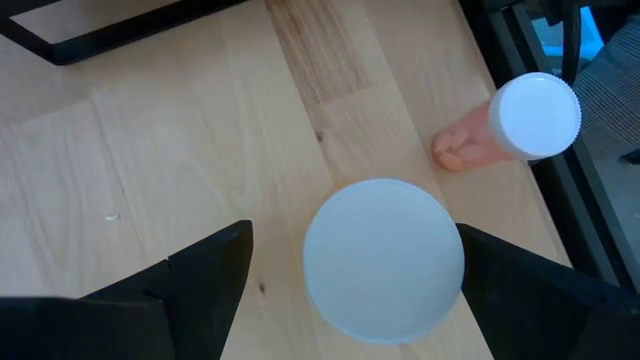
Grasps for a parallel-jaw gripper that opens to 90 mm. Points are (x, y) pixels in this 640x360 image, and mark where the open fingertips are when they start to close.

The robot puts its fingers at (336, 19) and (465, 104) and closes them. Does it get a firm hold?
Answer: No

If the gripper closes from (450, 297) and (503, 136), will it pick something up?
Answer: No

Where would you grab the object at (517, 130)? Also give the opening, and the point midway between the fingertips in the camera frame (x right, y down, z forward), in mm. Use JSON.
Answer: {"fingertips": [[461, 79], [510, 193]], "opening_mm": 48, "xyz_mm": [63, -18, 125]}

